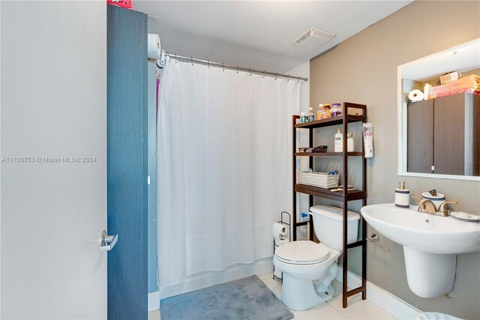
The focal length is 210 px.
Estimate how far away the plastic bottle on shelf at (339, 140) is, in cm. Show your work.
Edges: (338, 127), (338, 152)
Actual size: about 21.2 cm
Apparent size = 152 - 127 = 25 px
Depth = focal length * actual size / apparent size = 210 * 21.2 / 25 = 178.1 cm
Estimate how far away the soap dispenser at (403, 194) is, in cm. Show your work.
Edges: (402, 181), (402, 207)
Actual size: about 18.4 cm
Apparent size = 207 - 181 = 26 px
Depth = focal length * actual size / apparent size = 210 * 18.4 / 26 = 148.6 cm
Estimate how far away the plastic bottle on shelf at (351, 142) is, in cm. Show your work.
Edges: (350, 132), (350, 152)
Actual size: about 16.6 cm
Apparent size = 152 - 132 = 20 px
Depth = focal length * actual size / apparent size = 210 * 16.6 / 20 = 174.3 cm
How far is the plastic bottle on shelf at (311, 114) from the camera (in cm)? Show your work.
Edges: (310, 106), (310, 121)
Actual size: about 14.6 cm
Apparent size = 121 - 106 = 15 px
Depth = focal length * actual size / apparent size = 210 * 14.6 / 15 = 204.4 cm
